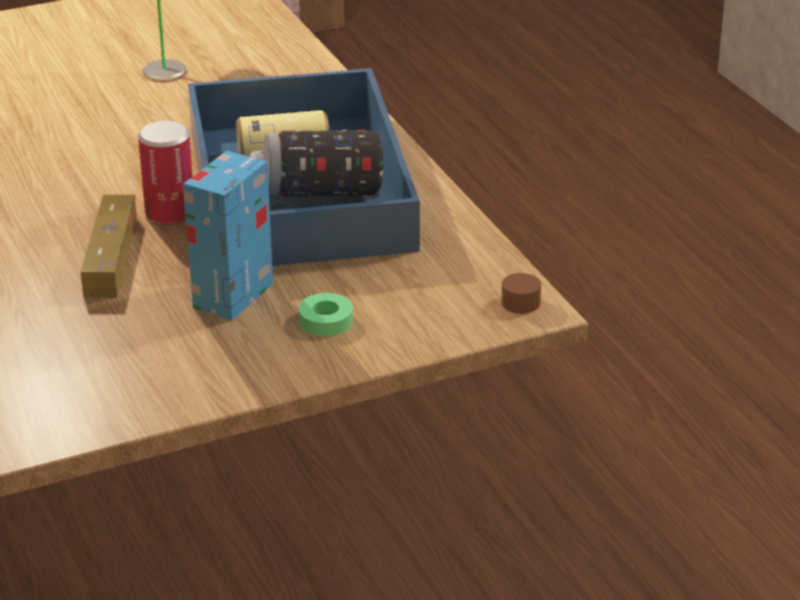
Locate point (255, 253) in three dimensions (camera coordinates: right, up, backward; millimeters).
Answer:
(-174, 56, -2275)

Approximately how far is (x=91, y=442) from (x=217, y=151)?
66.4 cm

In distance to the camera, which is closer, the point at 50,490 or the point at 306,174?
the point at 306,174

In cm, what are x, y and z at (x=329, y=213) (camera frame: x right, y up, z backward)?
(-8.8, 10.7, -234.6)

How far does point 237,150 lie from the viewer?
262.1cm

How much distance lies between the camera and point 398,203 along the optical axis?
235.5 centimetres

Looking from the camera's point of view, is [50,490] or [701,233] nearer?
[50,490]

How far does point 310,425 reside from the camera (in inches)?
135.37

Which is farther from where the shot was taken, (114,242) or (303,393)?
(114,242)

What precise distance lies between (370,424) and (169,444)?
136.2 centimetres

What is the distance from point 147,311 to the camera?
7.505 feet

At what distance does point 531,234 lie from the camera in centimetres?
399.8

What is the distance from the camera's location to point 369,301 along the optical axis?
2303 mm

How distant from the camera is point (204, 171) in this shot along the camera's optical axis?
222.1 cm

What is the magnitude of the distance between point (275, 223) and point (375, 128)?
347 mm

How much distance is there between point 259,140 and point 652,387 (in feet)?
4.097

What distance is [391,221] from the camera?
236.8 cm
